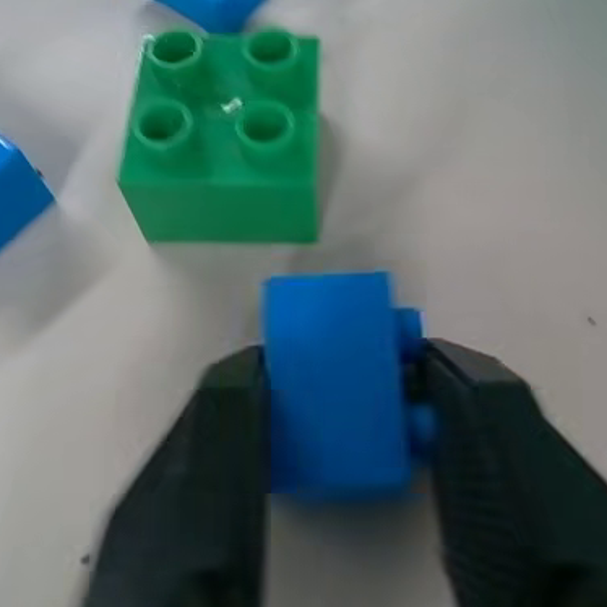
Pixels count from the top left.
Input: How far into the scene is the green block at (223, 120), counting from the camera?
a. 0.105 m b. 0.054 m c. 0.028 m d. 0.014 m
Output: a. 0.105 m
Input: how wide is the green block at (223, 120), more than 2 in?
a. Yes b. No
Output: b. No
